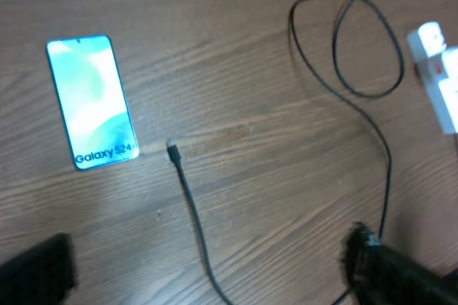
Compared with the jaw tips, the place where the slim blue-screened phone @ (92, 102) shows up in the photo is higher.
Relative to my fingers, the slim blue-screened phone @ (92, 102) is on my left.
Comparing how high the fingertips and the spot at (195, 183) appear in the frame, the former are lower.
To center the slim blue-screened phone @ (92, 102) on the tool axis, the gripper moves 12.9 centimetres to the left and 2.5 centimetres down.
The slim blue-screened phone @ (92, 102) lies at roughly 33.3 centimetres from the camera.
